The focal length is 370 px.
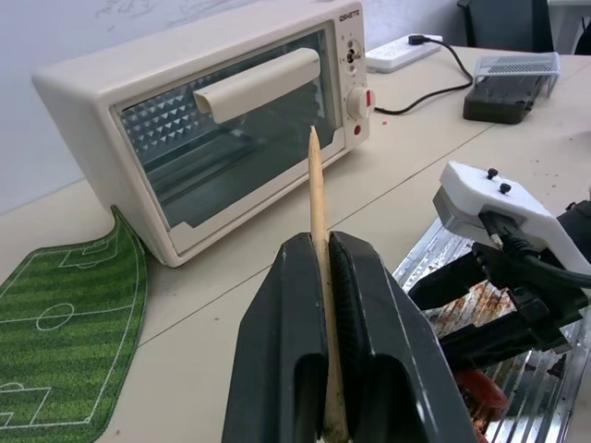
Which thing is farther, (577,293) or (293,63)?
(293,63)

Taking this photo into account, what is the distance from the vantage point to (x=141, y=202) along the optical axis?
0.303 meters

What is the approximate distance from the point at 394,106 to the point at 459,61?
0.761 feet

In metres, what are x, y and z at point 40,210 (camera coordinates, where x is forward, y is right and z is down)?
(0.536, -0.362, -0.016)

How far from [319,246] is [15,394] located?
337 mm

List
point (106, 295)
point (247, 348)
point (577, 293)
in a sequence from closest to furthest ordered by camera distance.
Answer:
point (247, 348) → point (577, 293) → point (106, 295)

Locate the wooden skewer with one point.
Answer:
(318, 198)

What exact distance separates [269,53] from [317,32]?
0.068m

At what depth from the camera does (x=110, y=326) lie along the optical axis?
33.9cm

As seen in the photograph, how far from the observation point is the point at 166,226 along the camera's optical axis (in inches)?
12.83

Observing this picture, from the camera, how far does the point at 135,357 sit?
0.313 meters

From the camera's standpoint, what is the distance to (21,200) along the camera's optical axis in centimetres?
55.0

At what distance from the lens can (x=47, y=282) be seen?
0.402 meters

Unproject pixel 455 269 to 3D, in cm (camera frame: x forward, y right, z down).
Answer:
(24.6, 11.5, 3.3)

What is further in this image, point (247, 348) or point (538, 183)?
point (538, 183)

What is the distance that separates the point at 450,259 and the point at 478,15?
87.6cm

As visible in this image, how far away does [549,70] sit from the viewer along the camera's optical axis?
521mm

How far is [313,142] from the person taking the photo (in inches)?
7.01
